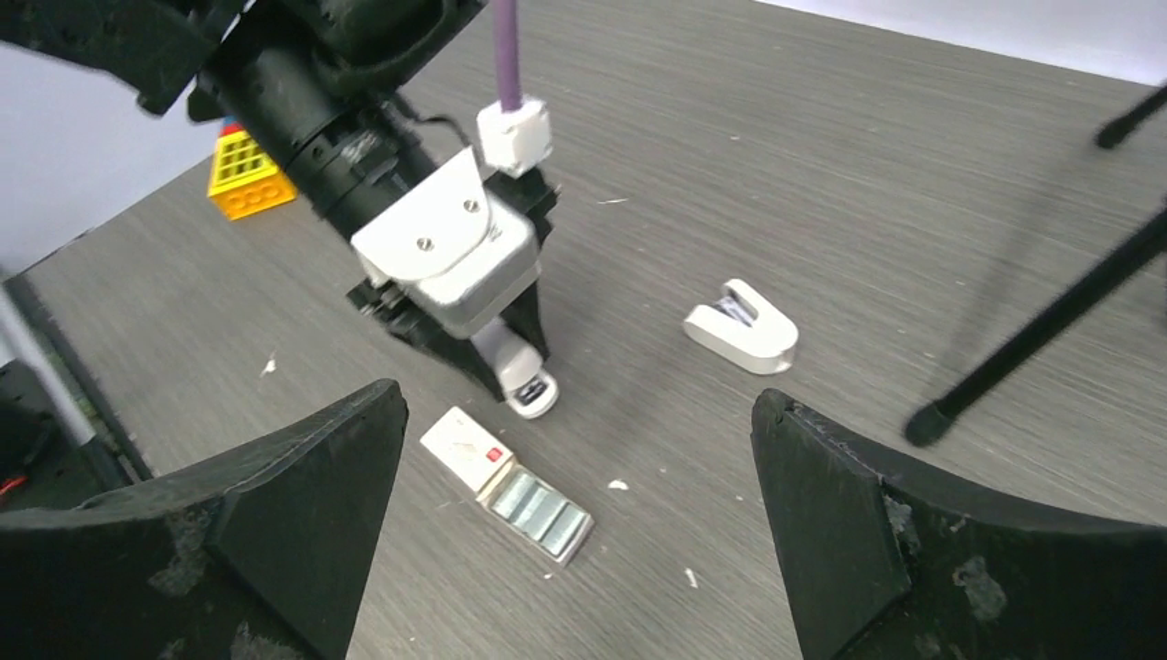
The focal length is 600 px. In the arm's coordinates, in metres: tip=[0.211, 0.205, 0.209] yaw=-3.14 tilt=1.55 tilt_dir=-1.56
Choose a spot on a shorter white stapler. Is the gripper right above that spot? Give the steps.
Shorter white stapler: pixel (735, 326)
Going straight down, the gripper lands at: (650, 601)
Offset right in the picture ≈ 0.063 m
Offset up in the picture ≈ 0.150 m
Picture right, in the arm's axes = (cos(yaw), sin(yaw)) = (cos(-3.14), sin(-3.14)) = (-1.000, -0.002)
Picture up, in the arm's axes = (-sin(yaw), cos(yaw)) = (0.002, -1.000)
Move = offset right × picture right + offset up × picture up = 0.063 × (-1.000, -0.002) + 0.150 × (0.002, -1.000) = (-0.063, -0.150) m
New position = tip + move = (0.211, 0.205) + (-0.063, -0.150) = (0.148, 0.055) m
Distance to move = √((-0.063)² + (-0.150)²) = 0.163 m
Lined up (within 0.02 m)? 0.163 ≥ 0.02, so no
